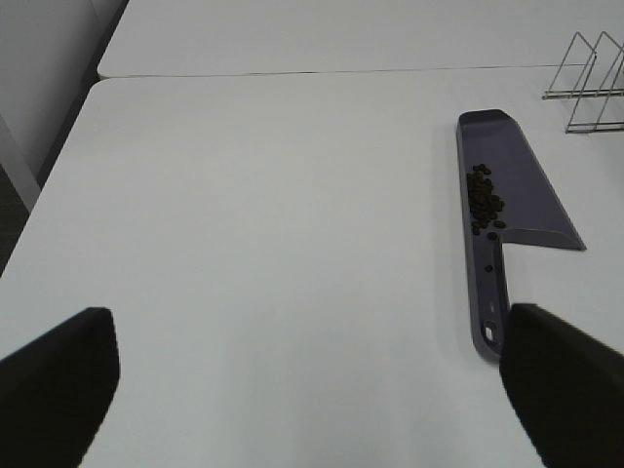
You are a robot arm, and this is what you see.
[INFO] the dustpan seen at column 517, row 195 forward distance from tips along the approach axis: 14.2 in
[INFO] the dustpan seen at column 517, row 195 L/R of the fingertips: Right
